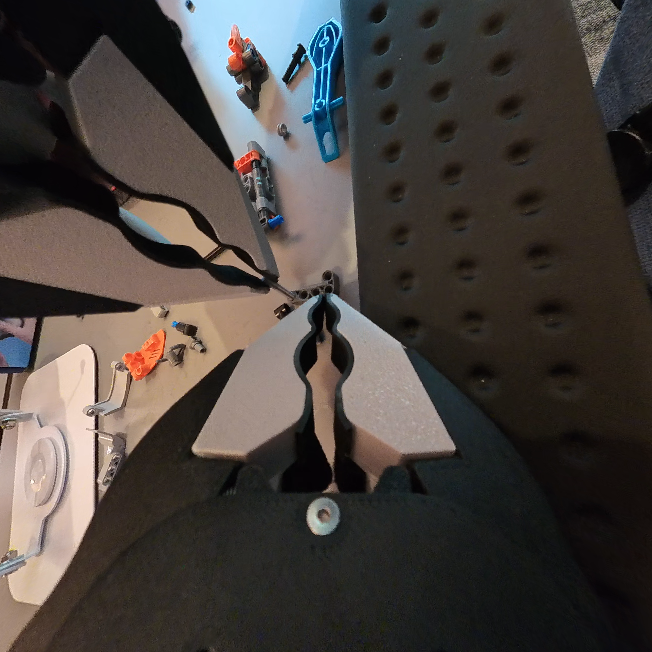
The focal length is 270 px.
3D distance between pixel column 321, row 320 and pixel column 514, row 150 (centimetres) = 10.4
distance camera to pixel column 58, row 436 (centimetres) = 26.9
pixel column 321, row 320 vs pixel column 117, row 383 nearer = pixel column 321, row 320
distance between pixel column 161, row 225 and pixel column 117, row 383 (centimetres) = 14.9
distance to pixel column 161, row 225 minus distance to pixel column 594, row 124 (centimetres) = 15.6
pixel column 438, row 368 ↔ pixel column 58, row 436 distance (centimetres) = 35.9
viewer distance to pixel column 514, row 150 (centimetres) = 10.9
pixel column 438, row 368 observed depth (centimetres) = 11.0
